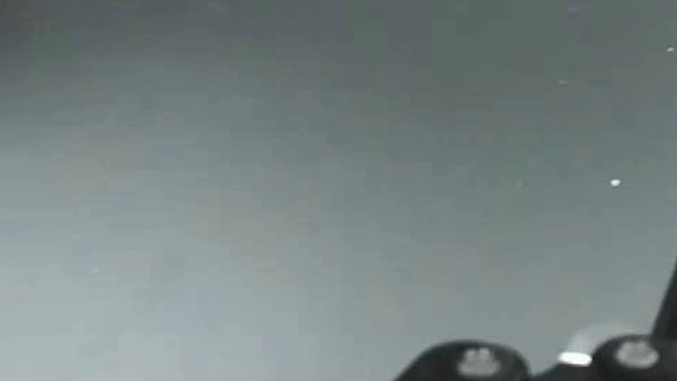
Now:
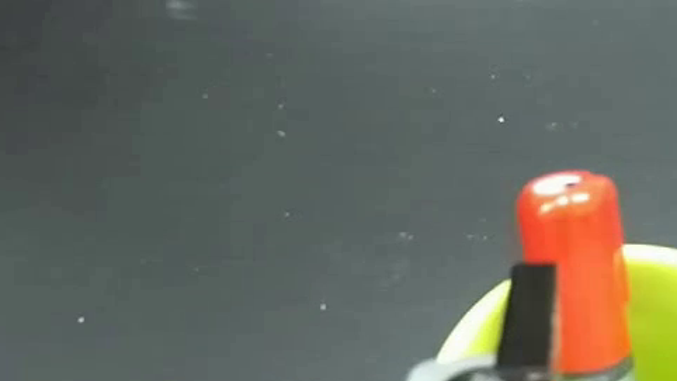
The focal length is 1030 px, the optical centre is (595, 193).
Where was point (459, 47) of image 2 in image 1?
out of view
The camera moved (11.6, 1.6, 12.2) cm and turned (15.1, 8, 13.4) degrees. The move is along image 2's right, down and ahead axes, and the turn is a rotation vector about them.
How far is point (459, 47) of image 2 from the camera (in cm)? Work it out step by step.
Same point in image 1: out of view, so can't triangulate
Depth ≈ 37.9 cm
